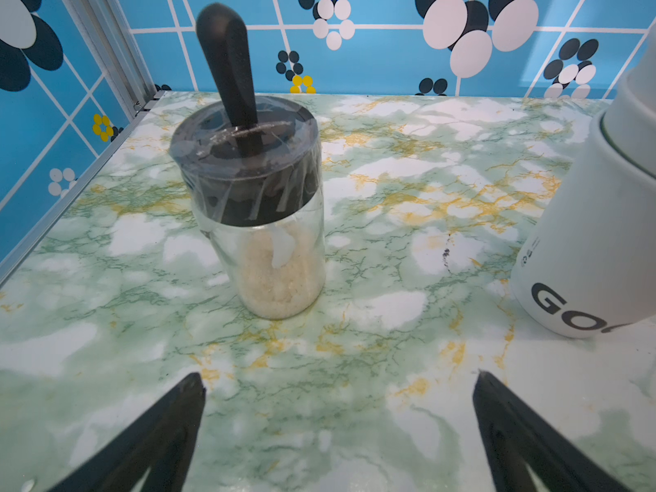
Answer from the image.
The range from the camera to the sugar jar @ (262, 205) is 11 centimetres.
Pixel (40, 60) is at a depth of 29 centimetres.
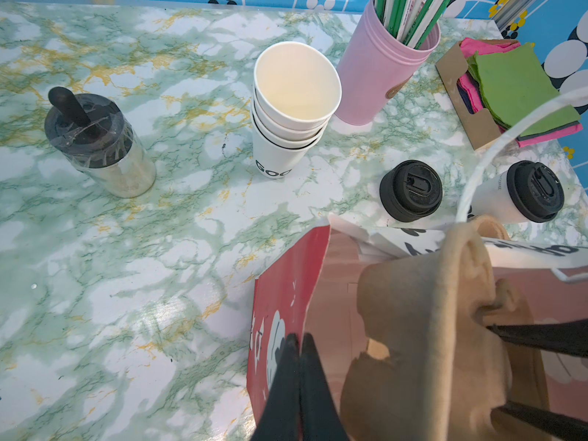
The range from the camera to the table @ (120, 286) is 30 centimetres.
Pixel (317, 68) is at a depth of 25 centimetres.
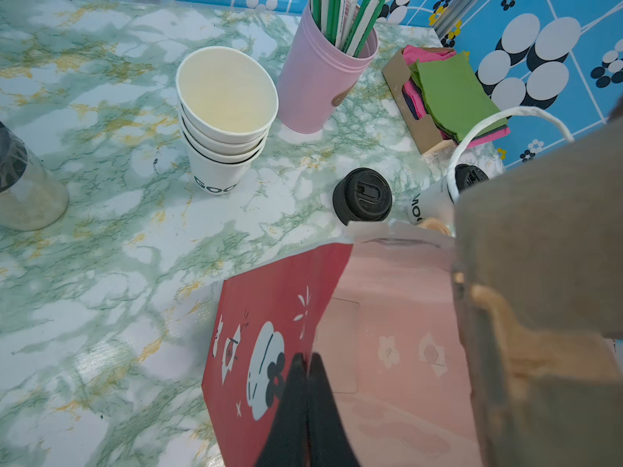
The range from the camera to pixel (396, 46) is 62 centimetres.
The green marble table @ (76, 283) is at a depth of 28 centimetres.
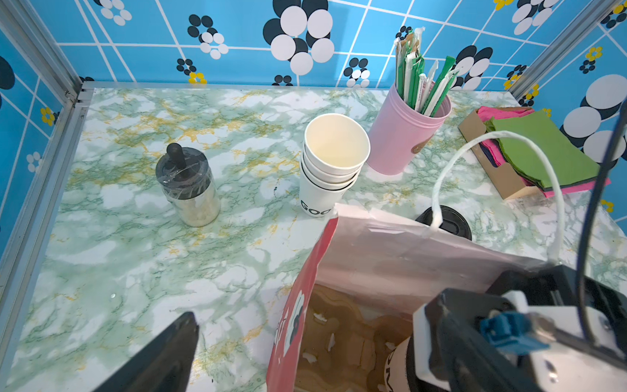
The range from the camera to pixel (84, 53) is 46 centimetres.
Pixel (562, 391) is at a depth of 11 centimetres.
